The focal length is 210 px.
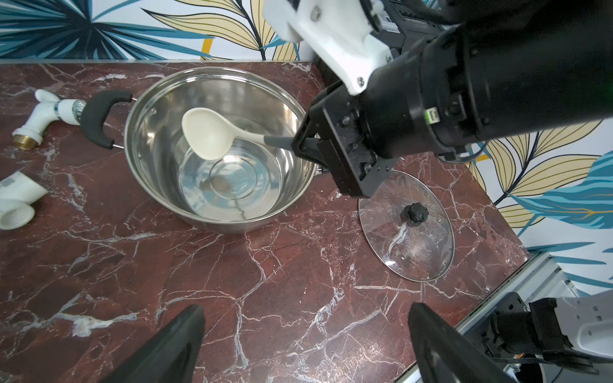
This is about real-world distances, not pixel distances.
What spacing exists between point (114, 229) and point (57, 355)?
5.65 inches

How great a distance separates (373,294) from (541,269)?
1.663 ft

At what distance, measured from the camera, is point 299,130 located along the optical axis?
0.650 feet

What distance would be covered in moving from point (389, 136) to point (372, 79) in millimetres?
34

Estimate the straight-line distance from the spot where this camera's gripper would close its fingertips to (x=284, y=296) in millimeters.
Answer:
279

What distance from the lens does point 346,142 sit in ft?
0.44

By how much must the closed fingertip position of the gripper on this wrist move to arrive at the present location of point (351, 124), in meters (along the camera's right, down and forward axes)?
(0.029, -0.090, 0.041)

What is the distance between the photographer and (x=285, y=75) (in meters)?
0.58

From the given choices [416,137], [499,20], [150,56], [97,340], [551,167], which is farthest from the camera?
[551,167]

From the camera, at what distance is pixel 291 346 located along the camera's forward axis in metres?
0.32

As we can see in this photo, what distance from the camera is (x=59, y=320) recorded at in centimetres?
26.3

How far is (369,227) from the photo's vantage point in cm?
45.3

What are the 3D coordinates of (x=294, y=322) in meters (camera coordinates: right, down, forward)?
(-0.019, 0.194, 0.338)

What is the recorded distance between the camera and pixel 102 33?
425 millimetres

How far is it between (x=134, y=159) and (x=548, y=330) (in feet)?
2.08

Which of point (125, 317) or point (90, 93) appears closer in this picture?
point (125, 317)

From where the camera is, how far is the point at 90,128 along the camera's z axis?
25.2cm

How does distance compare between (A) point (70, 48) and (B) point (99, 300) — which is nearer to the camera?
(B) point (99, 300)

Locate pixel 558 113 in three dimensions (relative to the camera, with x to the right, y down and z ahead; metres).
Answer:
(0.097, -0.028, 0.082)

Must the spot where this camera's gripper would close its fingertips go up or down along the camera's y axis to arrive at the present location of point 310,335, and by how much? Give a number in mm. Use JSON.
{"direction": "down", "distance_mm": 162}

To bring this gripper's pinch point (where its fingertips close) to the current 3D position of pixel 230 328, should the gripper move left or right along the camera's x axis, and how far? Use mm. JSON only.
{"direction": "left", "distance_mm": 110}

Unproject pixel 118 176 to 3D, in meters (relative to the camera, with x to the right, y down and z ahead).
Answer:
(-0.308, -0.022, 0.353)

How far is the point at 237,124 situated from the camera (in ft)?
1.35

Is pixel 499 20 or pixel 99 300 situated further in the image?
pixel 99 300

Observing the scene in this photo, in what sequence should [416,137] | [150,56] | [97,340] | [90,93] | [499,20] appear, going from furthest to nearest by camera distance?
[150,56]
[90,93]
[97,340]
[416,137]
[499,20]

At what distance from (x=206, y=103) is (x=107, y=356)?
13.94 inches

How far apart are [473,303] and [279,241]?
0.42 m
